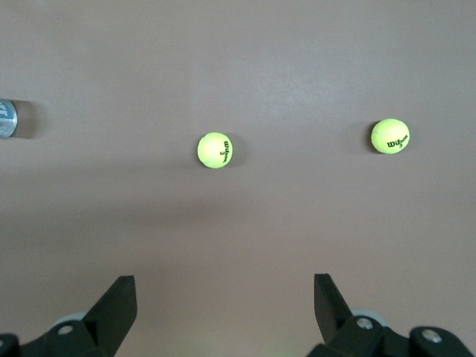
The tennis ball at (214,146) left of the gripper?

Yes.

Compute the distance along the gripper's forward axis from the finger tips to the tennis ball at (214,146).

40.3 cm.

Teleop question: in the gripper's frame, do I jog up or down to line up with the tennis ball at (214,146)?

Up.

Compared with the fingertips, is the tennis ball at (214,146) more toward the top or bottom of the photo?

Top.

